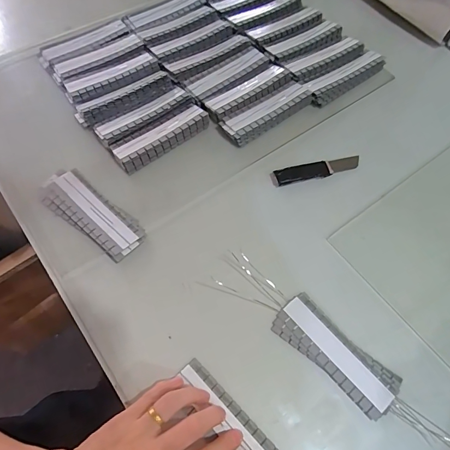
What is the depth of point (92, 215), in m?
0.407
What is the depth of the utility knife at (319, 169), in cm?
45.8
